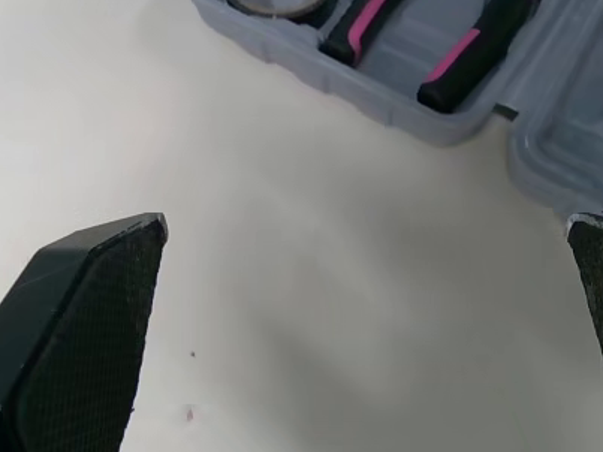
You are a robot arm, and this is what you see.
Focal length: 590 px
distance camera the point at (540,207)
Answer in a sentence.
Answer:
From the look of it, the point at (540,207) is 0.185 m from the camera.
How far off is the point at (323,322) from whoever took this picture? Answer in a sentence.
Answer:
In this image, the depth of the point at (323,322) is roughly 0.178 m.
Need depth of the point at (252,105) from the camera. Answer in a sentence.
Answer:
Measured from the camera, the point at (252,105) is 0.205 m away.
